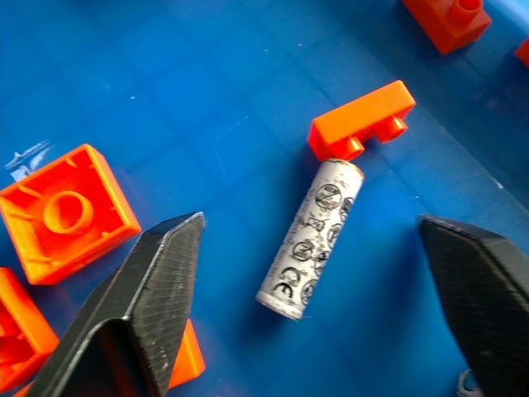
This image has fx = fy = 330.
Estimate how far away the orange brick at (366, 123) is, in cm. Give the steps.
Physical size ~ 3.6 cm
Opposite edges: (311, 149), (414, 101)
Apparent size = sqrt((414 - 311)**2 + (149 - 101)**2) = 114 px
Distance = focal length * physical size / apparent size = 330 * 3.6 / 114 = 10.4 cm
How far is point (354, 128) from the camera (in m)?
0.101
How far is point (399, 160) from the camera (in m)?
0.115
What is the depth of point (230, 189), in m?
0.116
